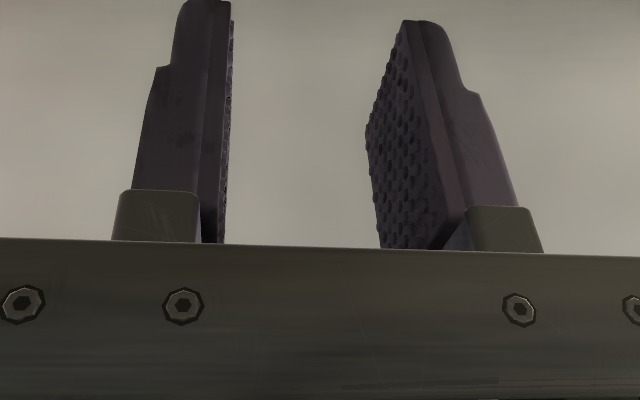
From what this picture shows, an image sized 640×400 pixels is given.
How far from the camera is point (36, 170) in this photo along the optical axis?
21.6 centimetres

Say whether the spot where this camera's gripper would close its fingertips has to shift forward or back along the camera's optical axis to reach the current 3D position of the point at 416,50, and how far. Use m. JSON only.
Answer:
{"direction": "back", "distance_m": 0.018}

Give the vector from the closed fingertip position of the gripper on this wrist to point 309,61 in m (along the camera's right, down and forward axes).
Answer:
(-0.001, -0.024, 0.077)

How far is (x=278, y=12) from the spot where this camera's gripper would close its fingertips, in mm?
82

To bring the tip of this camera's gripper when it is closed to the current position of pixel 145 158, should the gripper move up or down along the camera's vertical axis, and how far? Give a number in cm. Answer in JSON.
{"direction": "down", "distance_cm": 2.4}

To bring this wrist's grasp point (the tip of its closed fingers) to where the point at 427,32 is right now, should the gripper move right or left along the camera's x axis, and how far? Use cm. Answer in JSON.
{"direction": "right", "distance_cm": 2.6}

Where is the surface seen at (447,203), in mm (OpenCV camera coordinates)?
(21, 1, 87)

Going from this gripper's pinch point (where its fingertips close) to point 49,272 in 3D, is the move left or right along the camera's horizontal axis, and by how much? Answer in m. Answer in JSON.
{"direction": "left", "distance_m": 0.029}

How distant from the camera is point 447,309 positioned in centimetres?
6.8

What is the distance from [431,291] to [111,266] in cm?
4.1

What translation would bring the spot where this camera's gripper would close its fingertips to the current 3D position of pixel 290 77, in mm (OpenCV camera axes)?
(-9, -18, 79)

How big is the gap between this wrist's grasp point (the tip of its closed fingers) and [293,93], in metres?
0.082

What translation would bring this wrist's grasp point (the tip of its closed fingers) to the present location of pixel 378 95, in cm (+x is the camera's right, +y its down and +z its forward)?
(1.8, 0.4, 0.2)

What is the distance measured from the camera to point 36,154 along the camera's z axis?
0.702ft

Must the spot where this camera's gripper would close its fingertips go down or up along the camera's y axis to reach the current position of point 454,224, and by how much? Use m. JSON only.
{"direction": "down", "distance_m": 0.034}

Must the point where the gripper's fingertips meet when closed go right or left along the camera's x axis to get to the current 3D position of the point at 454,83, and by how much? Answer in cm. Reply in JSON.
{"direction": "right", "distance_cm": 3.0}

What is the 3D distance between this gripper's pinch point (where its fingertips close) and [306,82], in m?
0.081

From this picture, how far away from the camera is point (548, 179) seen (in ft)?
0.738

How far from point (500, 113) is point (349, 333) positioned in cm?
17.4

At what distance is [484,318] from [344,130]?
153mm
